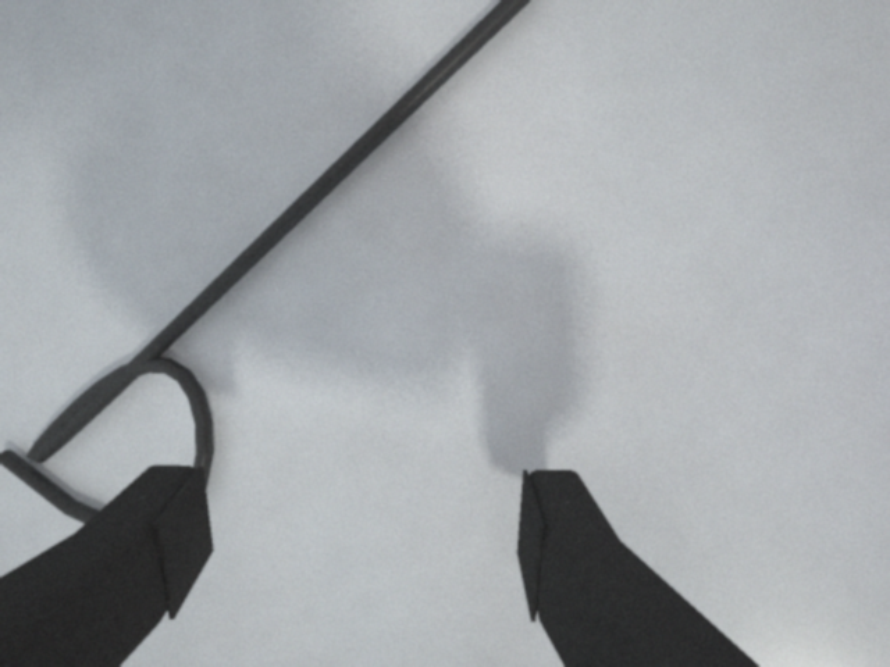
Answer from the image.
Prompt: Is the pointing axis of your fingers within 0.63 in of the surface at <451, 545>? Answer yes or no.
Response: No

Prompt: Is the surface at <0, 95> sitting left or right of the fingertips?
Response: left

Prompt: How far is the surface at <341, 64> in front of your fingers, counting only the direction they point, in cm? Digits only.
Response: 5.7

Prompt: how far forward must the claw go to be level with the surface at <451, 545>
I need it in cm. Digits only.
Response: 1.7

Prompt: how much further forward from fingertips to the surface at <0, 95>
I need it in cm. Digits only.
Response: 8.7

